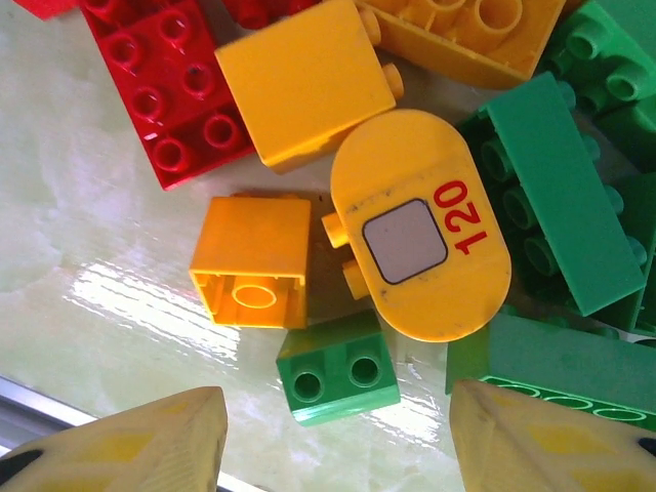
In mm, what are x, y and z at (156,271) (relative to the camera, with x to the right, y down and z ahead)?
(-61, 9, 139)

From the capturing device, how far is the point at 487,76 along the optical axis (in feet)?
0.386

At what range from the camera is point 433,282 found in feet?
0.347

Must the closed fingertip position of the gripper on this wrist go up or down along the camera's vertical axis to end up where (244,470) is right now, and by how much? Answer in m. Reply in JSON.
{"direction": "down", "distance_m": 0.045}

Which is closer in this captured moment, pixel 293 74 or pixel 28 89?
pixel 293 74

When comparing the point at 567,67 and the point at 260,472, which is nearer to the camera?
the point at 567,67

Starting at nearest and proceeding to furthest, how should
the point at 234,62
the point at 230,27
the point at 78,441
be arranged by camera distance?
the point at 78,441
the point at 234,62
the point at 230,27

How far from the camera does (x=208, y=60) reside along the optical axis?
114 millimetres

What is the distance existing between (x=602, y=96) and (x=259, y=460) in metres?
0.165

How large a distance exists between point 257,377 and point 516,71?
0.416ft

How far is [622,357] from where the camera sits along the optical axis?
110 mm

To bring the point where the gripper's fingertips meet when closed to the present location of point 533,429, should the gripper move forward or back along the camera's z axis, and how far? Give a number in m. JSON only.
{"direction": "back", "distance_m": 0.025}

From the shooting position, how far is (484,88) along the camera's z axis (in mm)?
127

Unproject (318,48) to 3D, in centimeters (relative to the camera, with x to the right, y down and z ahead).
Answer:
(-0.3, -5.1, 10.3)

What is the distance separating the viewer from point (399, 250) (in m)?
0.105

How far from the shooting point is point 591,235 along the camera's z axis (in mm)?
105

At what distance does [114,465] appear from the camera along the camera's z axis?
61 millimetres

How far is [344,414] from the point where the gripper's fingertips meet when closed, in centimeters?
3.1

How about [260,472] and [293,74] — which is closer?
[293,74]

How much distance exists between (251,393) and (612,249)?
0.397 ft

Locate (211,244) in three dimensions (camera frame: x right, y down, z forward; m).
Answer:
(-0.034, -0.001, 0.113)

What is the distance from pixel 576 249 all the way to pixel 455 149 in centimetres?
4.2

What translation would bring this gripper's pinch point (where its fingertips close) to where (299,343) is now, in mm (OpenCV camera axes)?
(-11, -7, 28)

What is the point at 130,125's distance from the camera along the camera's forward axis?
0.136 meters

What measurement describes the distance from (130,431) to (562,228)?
11.0 centimetres

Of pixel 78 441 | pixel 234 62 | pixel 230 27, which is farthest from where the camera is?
pixel 230 27
